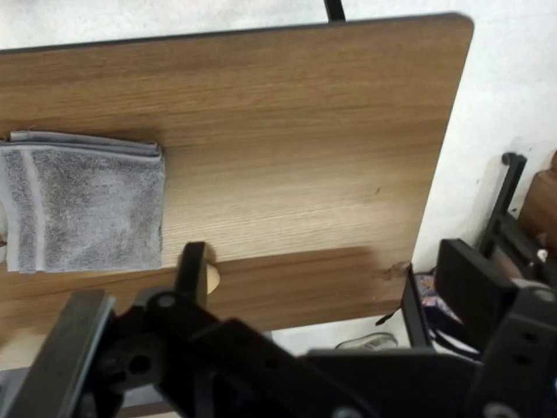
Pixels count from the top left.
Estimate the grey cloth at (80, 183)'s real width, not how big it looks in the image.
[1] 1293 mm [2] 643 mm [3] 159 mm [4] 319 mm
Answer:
3
